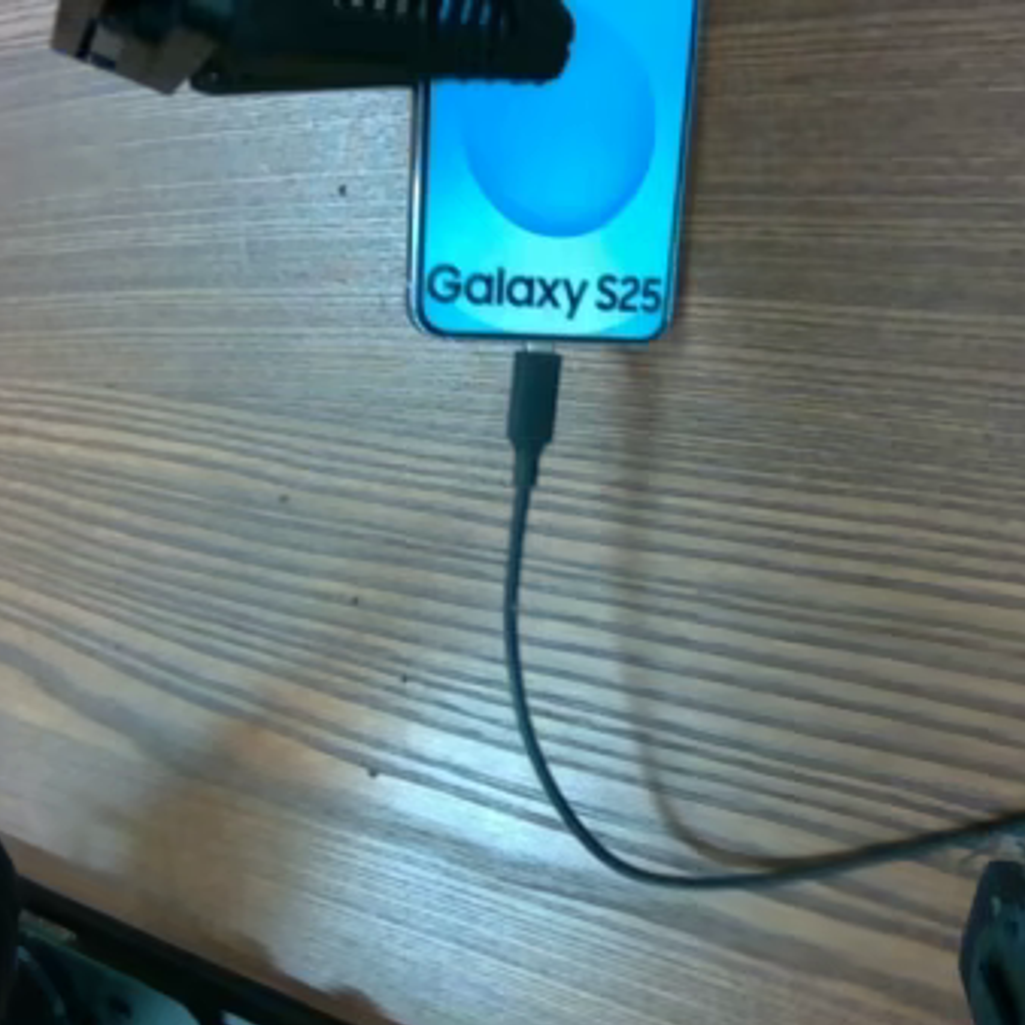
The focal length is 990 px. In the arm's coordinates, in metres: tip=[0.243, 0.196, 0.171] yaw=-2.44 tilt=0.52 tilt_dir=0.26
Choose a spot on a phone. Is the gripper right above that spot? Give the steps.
Phone: at (547, 198)
Where the gripper would land: (821, 545)
Error right in the image ~ -0.069 m
Error up in the image ~ 0.087 m
Image right, in the arm's axes = (cos(yaw), sin(yaw)) = (cos(-2.44), sin(-2.44)) = (-0.764, -0.645)
Image up, in the arm's axes = (-sin(yaw), cos(yaw)) = (0.645, -0.764)
Move = error right * image right + error up * image up = -0.069 * (-0.764, -0.645) + 0.087 * (0.645, -0.764) = (0.109, -0.022) m
Goal = tip + move = (0.243, 0.196) + (0.109, -0.022) = (0.352, 0.174) m
Distance to move = sqrt(0.109**2 + (-0.022)**2) = 0.111 m
Lined up (within 0.02 m)? 0.111 >= 0.02, so no
